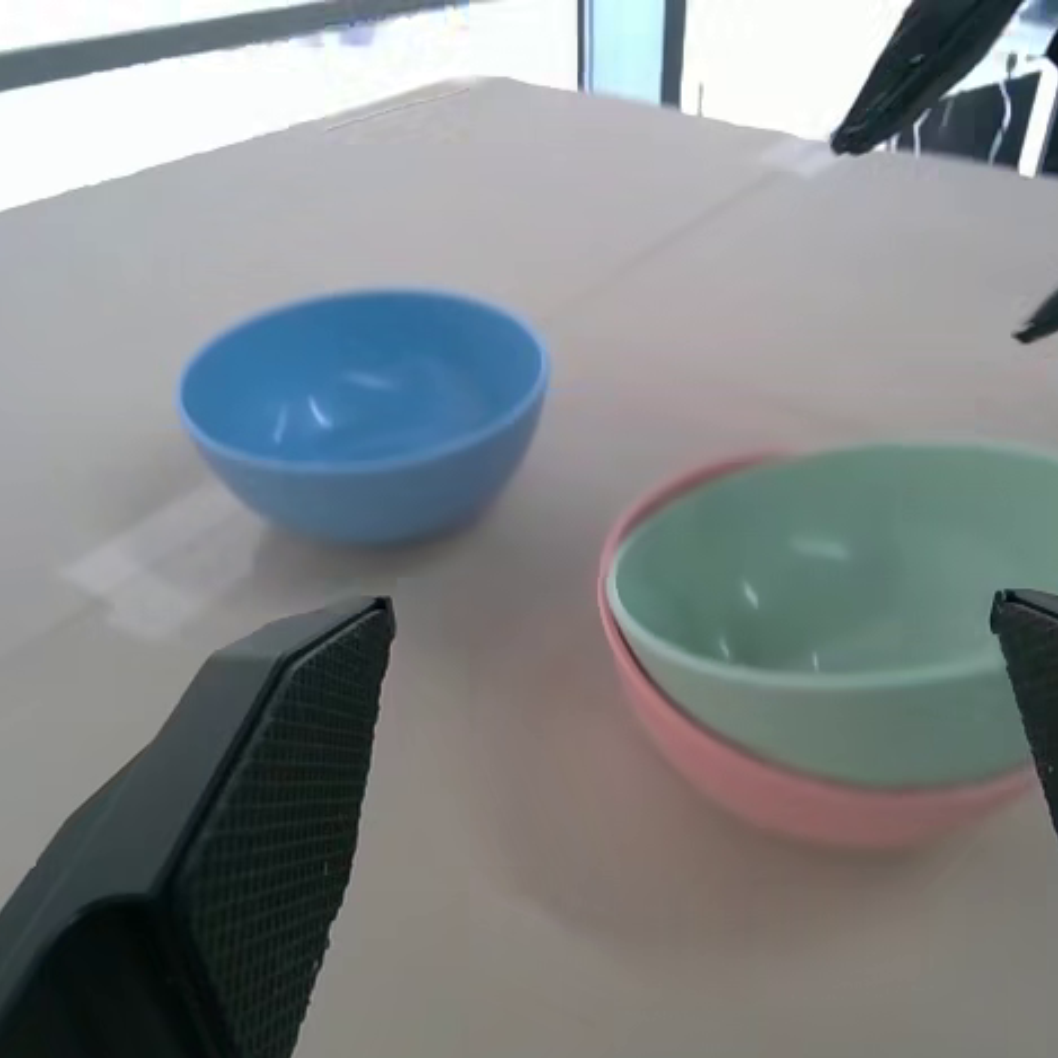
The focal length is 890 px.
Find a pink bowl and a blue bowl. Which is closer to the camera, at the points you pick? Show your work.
Pink bowl: at (777, 799), depth ≈ 20.3 cm
Blue bowl: at (366, 418), depth ≈ 38.3 cm
Comparison: 20.3 < 38.3
Closer to the camera: pink bowl
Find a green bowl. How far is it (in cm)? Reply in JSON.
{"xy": [806, 598], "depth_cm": 28.3}
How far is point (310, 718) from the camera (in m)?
0.077
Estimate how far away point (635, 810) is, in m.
0.247
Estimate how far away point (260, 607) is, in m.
0.312
